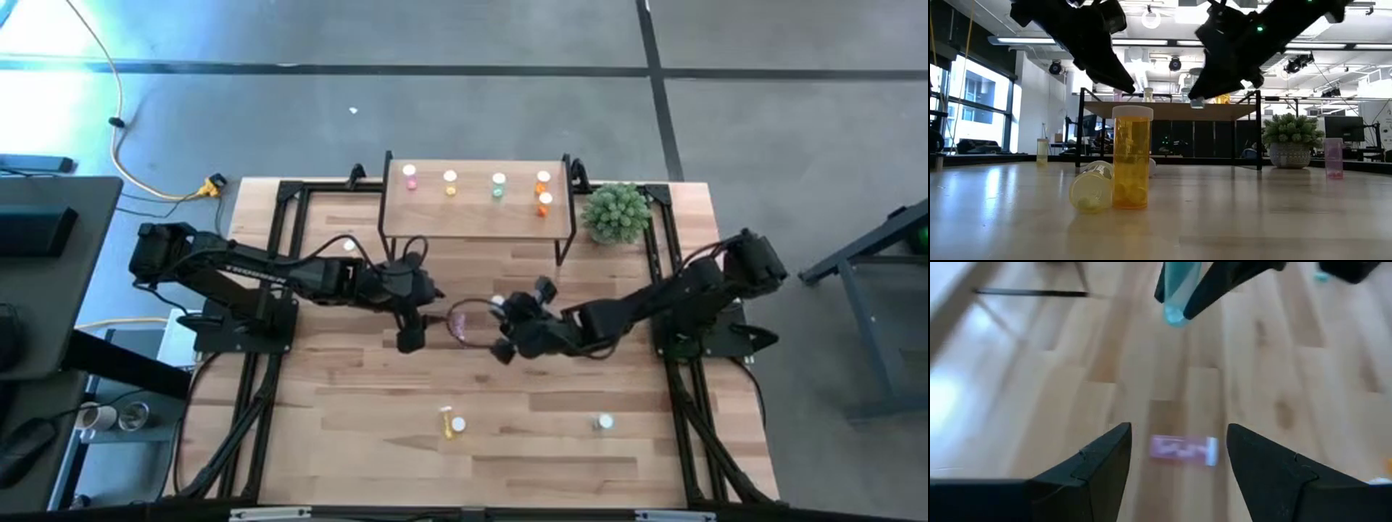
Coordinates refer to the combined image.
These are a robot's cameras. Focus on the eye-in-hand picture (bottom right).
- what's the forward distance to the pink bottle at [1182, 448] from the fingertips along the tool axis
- The pink bottle at [1182, 448]: 112mm.
